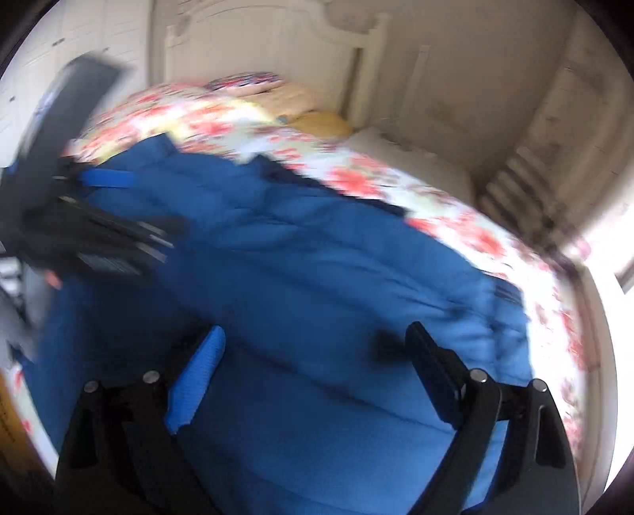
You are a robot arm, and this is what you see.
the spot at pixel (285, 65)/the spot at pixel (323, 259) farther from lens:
The spot at pixel (285, 65).
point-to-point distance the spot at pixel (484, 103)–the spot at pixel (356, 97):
54.4cm.
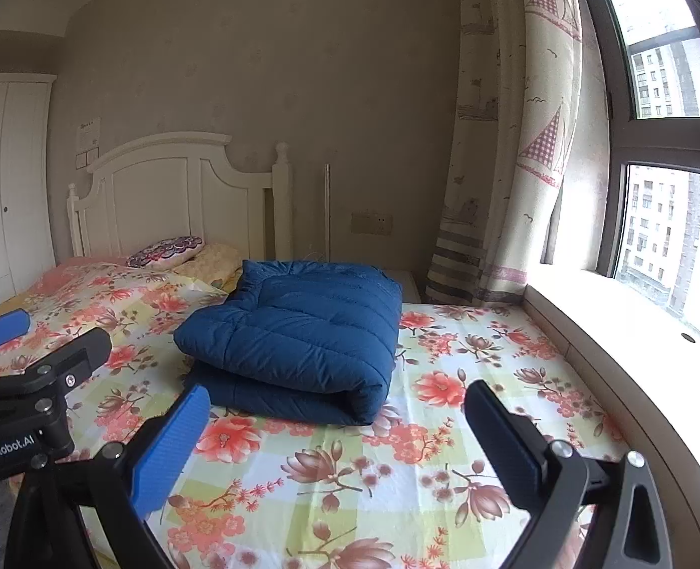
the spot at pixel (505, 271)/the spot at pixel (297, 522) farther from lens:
The spot at pixel (505, 271).
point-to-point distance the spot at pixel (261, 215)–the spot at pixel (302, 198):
19.5cm.
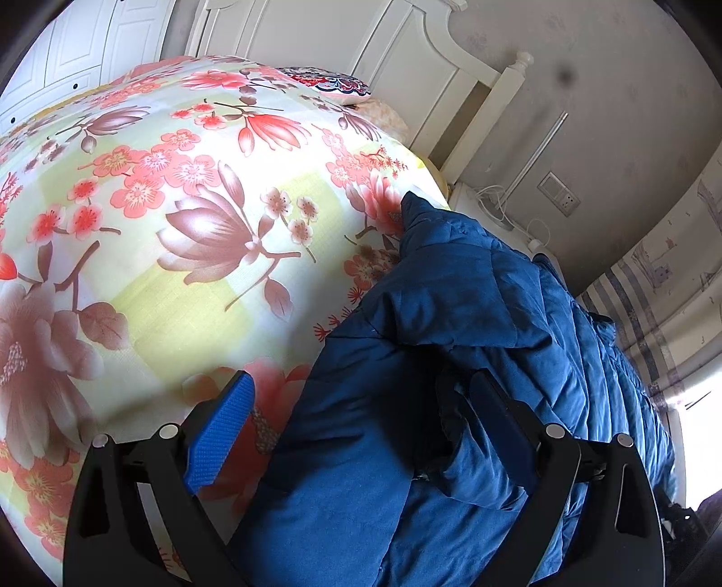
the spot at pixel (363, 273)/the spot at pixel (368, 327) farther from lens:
The spot at pixel (363, 273).
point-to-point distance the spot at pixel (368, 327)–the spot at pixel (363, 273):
6.7cm.
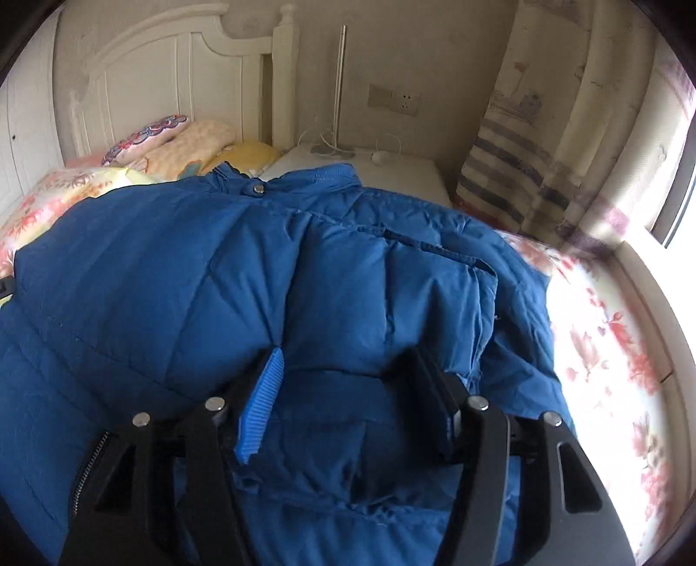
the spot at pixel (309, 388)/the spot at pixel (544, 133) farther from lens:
The spot at pixel (544, 133).
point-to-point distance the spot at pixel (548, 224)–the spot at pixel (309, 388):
55.7cm.
